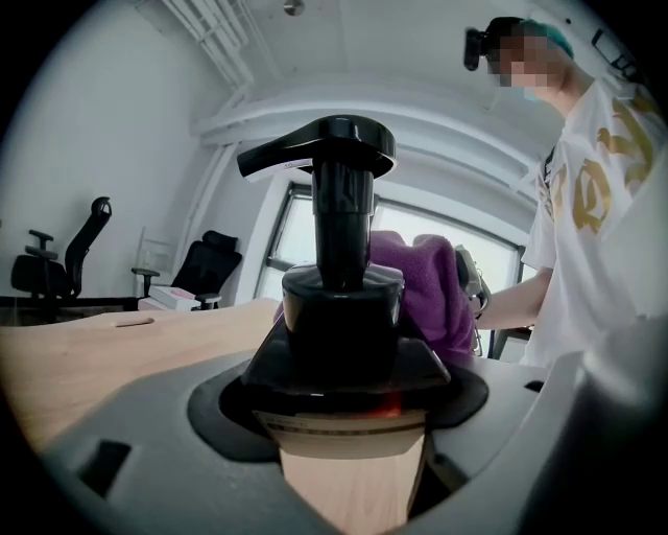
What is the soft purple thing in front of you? It is a purple cloth that looks like a towel.
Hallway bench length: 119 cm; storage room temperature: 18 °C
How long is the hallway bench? 119 cm
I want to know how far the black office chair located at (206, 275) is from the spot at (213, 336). A string stretched from the black office chair located at (206, 275) to the spot at (213, 336) would measure 104 centimeters.
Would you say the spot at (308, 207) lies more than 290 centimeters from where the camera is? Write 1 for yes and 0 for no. 0
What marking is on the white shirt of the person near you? Large gold lettering or swirls
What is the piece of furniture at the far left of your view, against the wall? It is a black office chair.
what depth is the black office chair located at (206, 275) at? The photo places the black office chair located at (206, 275) at a depth of 106 centimeters.
